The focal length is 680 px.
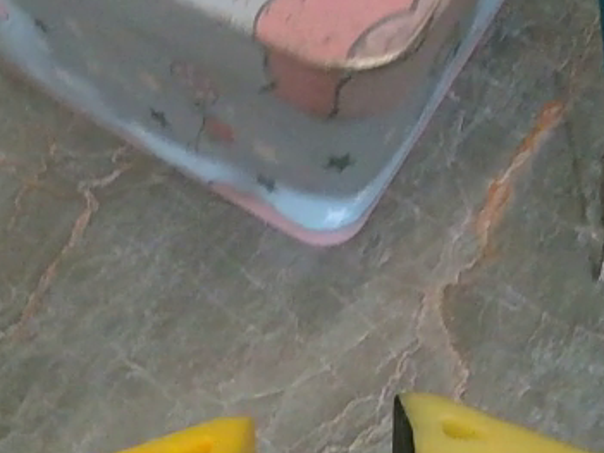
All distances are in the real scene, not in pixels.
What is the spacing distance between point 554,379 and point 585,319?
0.02 metres

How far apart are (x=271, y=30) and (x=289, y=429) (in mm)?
90

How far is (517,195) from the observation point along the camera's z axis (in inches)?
7.12

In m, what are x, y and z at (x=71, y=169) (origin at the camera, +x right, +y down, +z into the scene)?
(-0.062, -0.015, 0.181)

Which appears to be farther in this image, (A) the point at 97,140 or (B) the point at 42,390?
(A) the point at 97,140

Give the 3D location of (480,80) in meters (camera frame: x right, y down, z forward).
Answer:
(0.053, -0.044, 0.197)

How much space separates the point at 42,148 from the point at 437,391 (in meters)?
0.12

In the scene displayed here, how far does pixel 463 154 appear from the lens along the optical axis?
186 millimetres

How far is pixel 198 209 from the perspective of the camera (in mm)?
177

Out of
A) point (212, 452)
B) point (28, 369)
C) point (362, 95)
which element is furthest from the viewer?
point (28, 369)

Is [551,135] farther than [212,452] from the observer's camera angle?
Yes

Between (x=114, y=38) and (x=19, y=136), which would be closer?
(x=114, y=38)

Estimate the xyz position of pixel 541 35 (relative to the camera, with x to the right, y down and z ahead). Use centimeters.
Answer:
(7.5, -6.0, 20.6)

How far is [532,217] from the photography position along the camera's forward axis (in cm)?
17.8

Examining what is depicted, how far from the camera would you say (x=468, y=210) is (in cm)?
17.9

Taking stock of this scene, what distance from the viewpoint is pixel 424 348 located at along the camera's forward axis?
16.2 centimetres

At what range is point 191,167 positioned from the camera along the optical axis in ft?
0.58

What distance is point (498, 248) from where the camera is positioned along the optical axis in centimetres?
17.4

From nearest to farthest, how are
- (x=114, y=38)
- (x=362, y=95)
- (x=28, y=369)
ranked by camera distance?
(x=362, y=95)
(x=114, y=38)
(x=28, y=369)

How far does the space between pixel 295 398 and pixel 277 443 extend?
10mm

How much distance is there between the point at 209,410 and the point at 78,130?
0.281 ft

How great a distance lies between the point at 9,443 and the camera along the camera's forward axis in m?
0.15

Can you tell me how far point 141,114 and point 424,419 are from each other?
0.11 m
